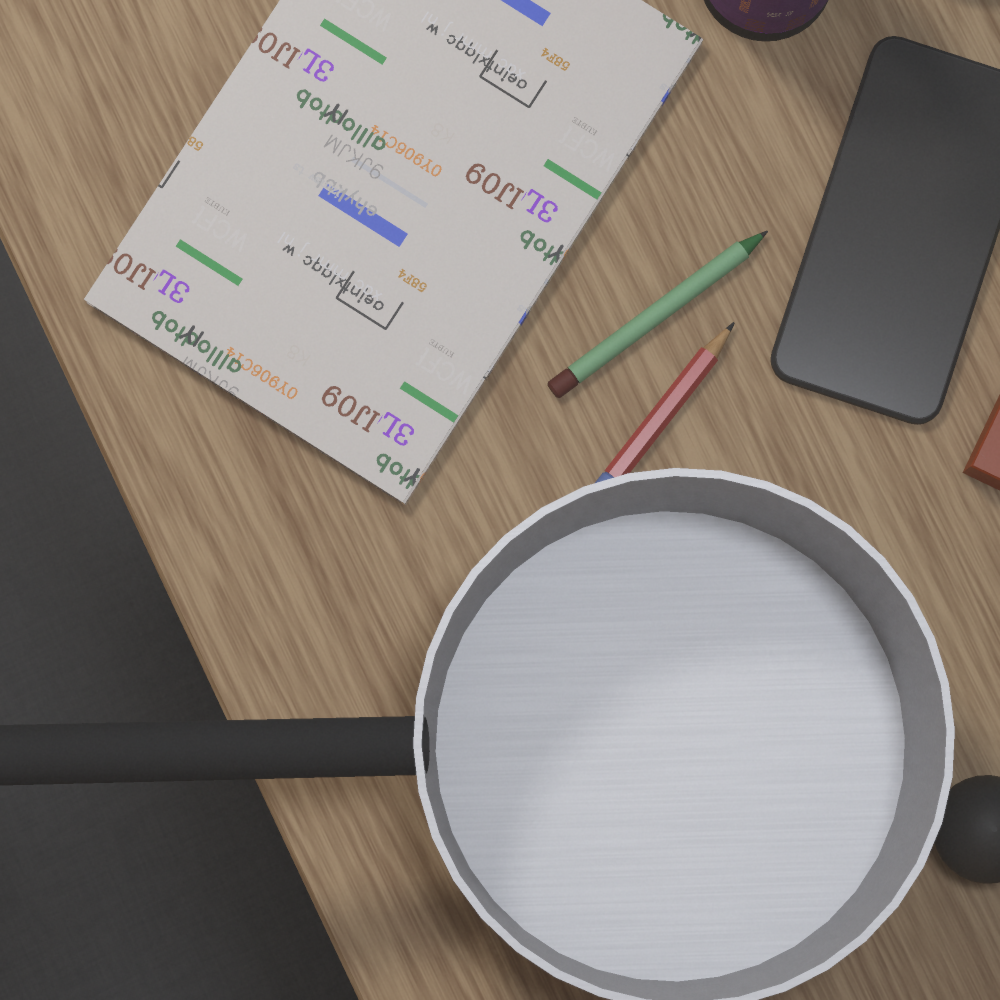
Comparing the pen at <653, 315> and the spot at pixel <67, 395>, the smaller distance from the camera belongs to the pen at <653, 315>.
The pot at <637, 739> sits 1.41 meters from the camera.
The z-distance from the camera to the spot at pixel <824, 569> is 1.42 meters.
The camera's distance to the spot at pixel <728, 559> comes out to 1.42 meters.
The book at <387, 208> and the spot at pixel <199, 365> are 0.10 meters apart.
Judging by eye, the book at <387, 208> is 1.43 meters from the camera.
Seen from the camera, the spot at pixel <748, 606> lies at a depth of 1.42 meters.
